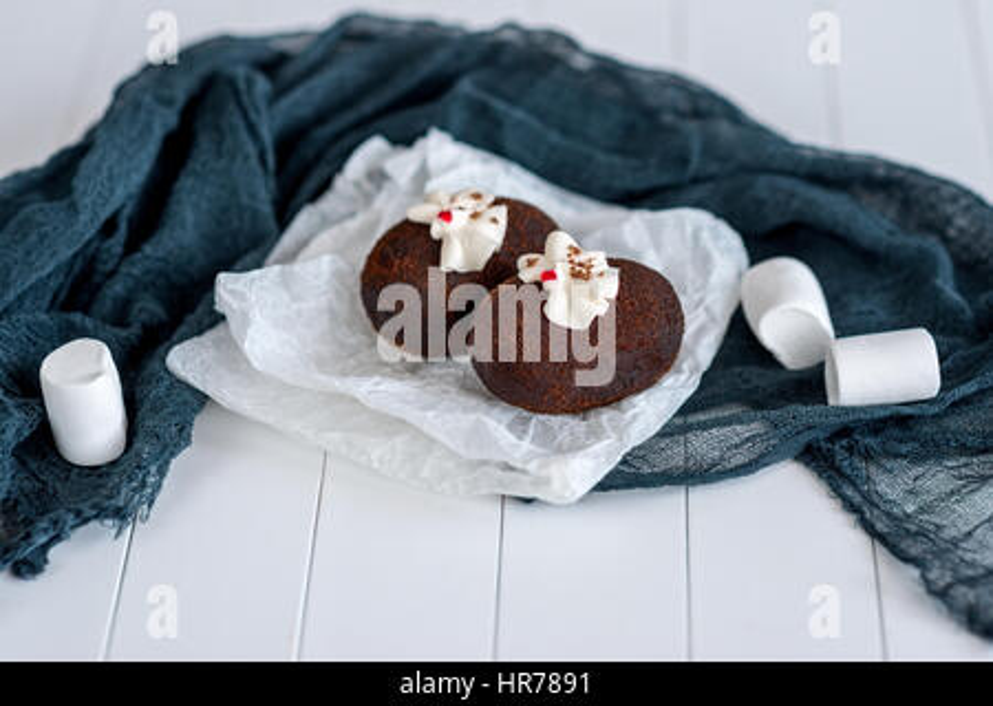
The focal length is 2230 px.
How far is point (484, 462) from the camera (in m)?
0.748
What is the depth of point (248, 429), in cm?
78.0
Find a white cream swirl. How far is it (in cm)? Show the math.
Pixel: (570, 281)
Opposite edges: (530, 254), (605, 312)
Size in pixels = √((605 − 530)² + (312 − 254)²) = 95 px
Actual size ≈ 3.2 cm
Depth = focal length × actual size ÷ size in pixels = 2230 × 3.2 ÷ 95 = 75.1 cm
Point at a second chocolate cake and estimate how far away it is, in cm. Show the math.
Pixel: (570, 314)
Opposite edges: (473, 351), (680, 309)
Size in pixels = √((680 − 473)² + (351 − 309)²) = 211 px
Actual size ≈ 7.1 cm
Depth = focal length × actual size ÷ size in pixels = 2230 × 7.1 ÷ 211 = 75.0 cm
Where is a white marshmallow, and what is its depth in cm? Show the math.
Pixel: (84, 402)
Opposite edges: (73, 340), (95, 464)
Size in pixels = √((95 − 73)² + (464 − 340)²) = 126 px
Actual size ≈ 4.2 cm
Depth = focal length × actual size ÷ size in pixels = 2230 × 4.2 ÷ 126 = 74.3 cm
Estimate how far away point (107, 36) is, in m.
0.991
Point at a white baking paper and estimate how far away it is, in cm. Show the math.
Pixel: (442, 402)
Opposite edges: (173, 349), (729, 318)
Size in pixels = √((729 − 173)² + (349 − 318)²) = 557 px
Actual size ≈ 19.5 cm
Depth = focal length × actual size ÷ size in pixels = 2230 × 19.5 ÷ 557 = 78.1 cm
